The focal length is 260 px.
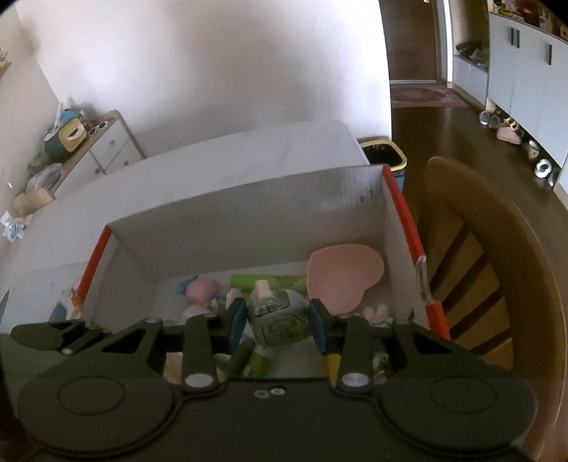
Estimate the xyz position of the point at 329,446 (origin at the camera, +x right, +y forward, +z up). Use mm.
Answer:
(8, 39, -37)

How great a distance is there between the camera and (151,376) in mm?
55

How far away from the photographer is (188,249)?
0.923 ft

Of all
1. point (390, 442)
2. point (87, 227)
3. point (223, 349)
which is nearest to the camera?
point (390, 442)

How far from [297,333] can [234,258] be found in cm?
17.7

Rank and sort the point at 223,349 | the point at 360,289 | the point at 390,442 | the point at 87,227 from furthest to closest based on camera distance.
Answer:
1. the point at 87,227
2. the point at 360,289
3. the point at 223,349
4. the point at 390,442

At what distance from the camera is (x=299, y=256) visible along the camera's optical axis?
0.289m

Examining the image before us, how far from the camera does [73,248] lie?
358mm

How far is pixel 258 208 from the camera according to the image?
259 millimetres

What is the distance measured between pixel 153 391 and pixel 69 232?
528mm

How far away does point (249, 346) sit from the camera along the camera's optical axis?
0.705ft

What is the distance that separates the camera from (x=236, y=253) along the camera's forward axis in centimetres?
28.4

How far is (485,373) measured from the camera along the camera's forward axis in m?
0.051

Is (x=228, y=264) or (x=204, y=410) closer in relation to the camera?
(x=204, y=410)

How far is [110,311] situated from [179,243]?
4.29 inches

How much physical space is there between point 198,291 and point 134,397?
0.214 m

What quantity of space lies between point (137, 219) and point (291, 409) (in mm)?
263

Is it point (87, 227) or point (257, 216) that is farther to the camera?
point (87, 227)

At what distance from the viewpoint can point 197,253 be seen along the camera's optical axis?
28.4 cm

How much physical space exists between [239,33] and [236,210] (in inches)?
34.18

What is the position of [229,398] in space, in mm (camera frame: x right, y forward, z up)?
(-13, 52, -34)

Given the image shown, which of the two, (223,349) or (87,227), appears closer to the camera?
(223,349)

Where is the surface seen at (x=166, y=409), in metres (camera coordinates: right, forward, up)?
(-0.026, 0.044, -0.034)
